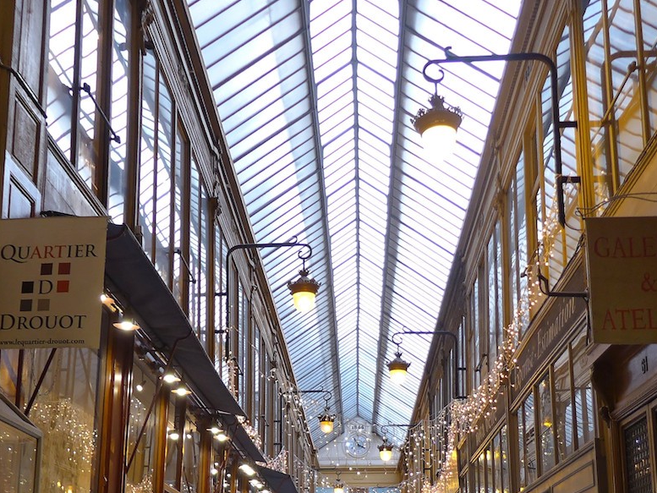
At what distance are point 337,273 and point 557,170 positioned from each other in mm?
17442

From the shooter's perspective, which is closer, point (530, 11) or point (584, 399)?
point (584, 399)

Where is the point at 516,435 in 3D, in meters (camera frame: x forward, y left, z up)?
(13.40, -2.54, -2.56)

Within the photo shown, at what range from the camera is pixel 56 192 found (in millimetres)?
6502

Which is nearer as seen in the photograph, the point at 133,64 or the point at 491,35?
the point at 133,64

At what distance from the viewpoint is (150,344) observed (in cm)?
898

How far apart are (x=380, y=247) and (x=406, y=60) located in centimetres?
911

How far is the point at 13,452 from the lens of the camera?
4686 millimetres

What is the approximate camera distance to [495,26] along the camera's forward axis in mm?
12216

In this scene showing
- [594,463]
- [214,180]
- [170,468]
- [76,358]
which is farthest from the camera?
[214,180]

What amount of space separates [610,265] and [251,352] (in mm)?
14081

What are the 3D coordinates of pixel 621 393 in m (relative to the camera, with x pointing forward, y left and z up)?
(7.72, -2.29, -1.15)

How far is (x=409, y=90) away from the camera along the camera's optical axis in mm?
15115

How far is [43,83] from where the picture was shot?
6.33m

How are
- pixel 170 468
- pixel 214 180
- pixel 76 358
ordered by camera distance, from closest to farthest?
pixel 76 358 < pixel 170 468 < pixel 214 180

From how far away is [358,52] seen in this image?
1502 centimetres

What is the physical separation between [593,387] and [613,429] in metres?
0.52

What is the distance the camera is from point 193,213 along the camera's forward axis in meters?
12.4

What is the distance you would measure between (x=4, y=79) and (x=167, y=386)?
16.5 feet

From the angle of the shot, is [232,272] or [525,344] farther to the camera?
[232,272]

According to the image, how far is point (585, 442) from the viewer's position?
901 centimetres

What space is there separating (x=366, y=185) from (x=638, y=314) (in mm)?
14612

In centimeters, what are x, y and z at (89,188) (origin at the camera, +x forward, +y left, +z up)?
(737, 175, 43)
